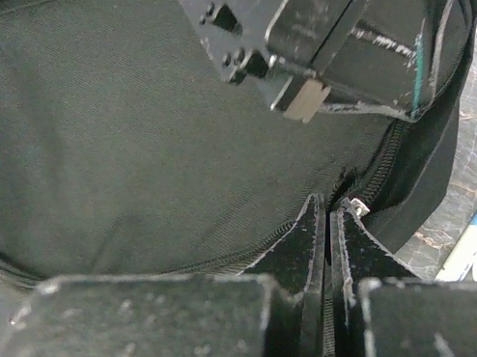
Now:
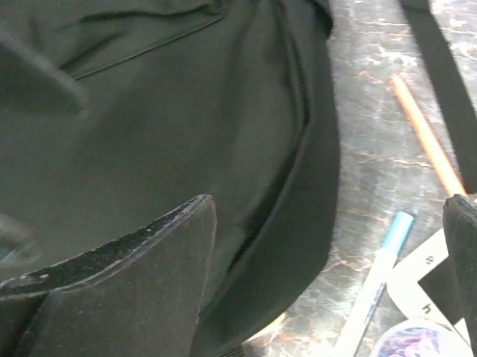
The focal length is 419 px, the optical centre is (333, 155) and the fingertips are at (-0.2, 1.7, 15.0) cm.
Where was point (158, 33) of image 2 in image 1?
out of view
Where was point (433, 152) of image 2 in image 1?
out of view
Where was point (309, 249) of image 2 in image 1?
[413, 199]
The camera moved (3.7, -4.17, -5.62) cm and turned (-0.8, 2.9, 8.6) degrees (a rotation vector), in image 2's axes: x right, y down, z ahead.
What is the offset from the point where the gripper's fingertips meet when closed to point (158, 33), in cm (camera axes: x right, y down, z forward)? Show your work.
In image 1: out of view, so can't triangulate
Depth by eye ~ 27.2 cm
Right of the camera ~ -11.5 cm
Down from the camera ~ -8.0 cm
From the fingertips = (right, down, depth) - fingertips = (-11.5, -8.0, 27.2) - (-0.2, 1.7, 15.0) = (-11.3, -9.7, 12.2) cm
Would the fingertips close on that exact spot? no
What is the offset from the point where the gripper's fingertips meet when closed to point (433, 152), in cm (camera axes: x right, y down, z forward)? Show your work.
In image 1: out of view, so can't triangulate
Depth by eye ~ 31.5 cm
Right of the camera = (x - centre x) * depth / focal length = (433 - 333) * 31.5 / 419 = 7.5 cm
Down from the camera = (y - centre y) * depth / focal length = (152 - 155) * 31.5 / 419 = -0.2 cm
From the fingertips = (right, down, depth) - fingertips = (7.5, -0.2, 31.5) - (-0.2, 1.7, 15.0) = (7.7, -1.9, 16.5) cm
Would the fingertips close on that exact spot? no
